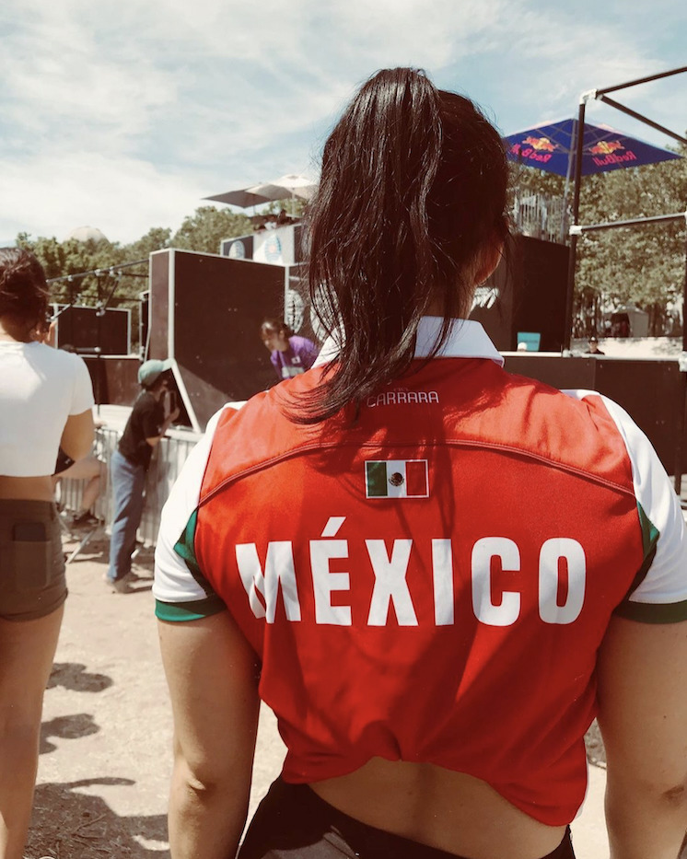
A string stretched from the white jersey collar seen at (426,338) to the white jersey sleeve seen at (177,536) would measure thirty-four centimetres.
